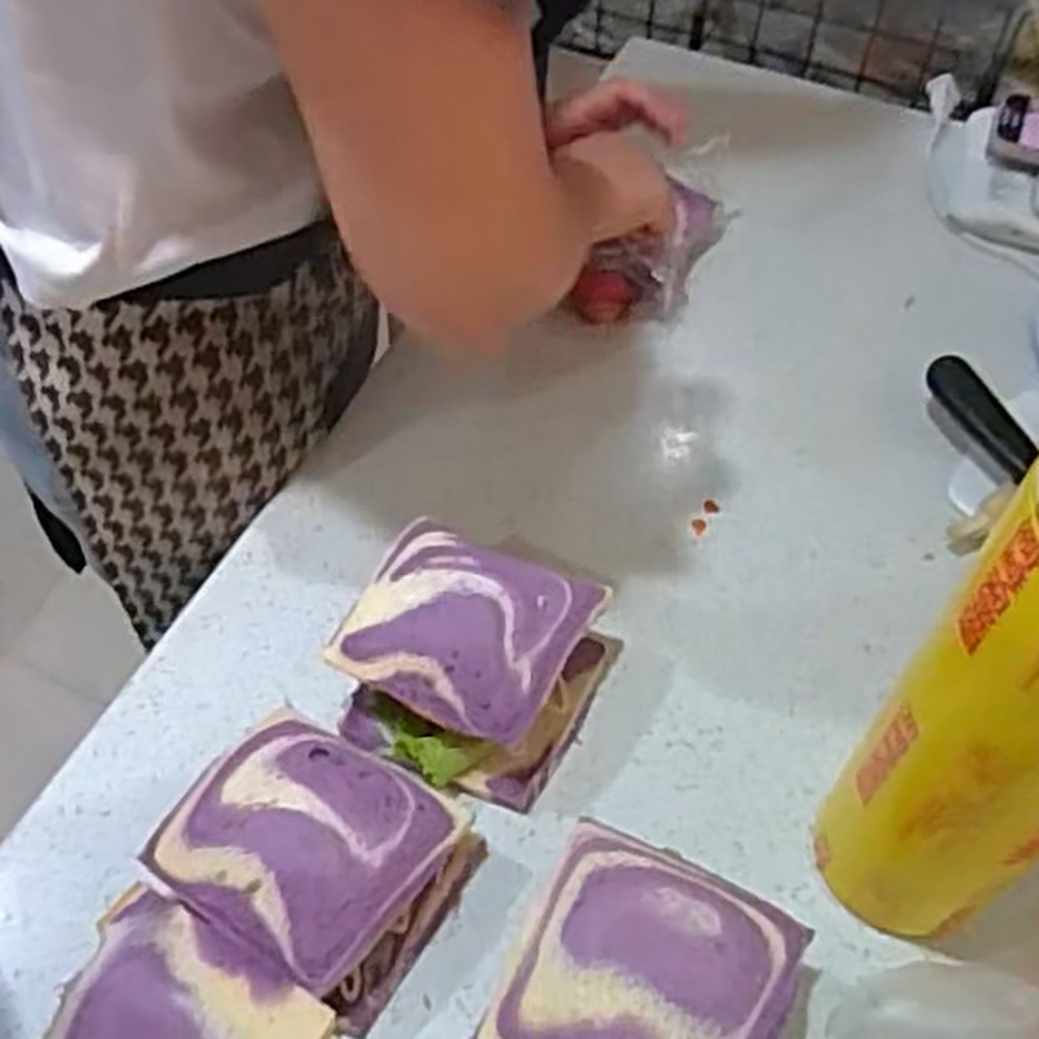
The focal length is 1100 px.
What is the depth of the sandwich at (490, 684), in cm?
57.5
